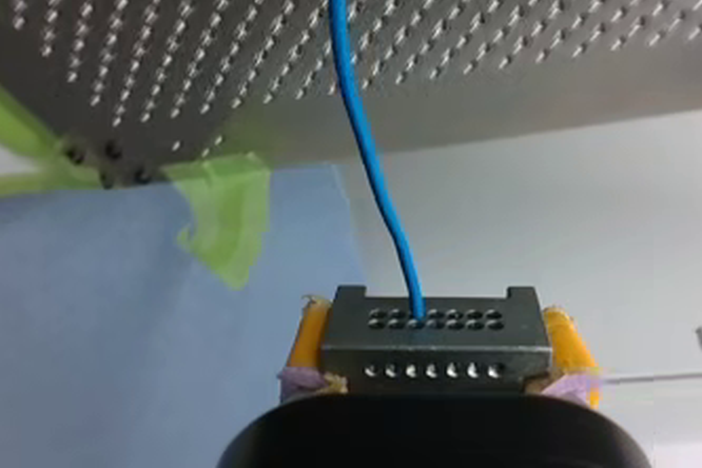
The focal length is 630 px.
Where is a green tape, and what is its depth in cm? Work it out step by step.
Position in the image: (222, 184)
Edge pixels: (214, 158), (236, 287)
Span in pixels = sqrt((236 - 214)^2 + (287 - 158)^2) = 131 px
Physical span: about 8.7 cm
Distance from the camera = focal length * physical span / span in pixels = 630 * 8.7 / 131 = 41.8 cm
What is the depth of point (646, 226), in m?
0.721
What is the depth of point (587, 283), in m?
0.731
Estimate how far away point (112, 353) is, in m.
0.646
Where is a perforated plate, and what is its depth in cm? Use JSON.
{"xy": [142, 51], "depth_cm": 34.3}
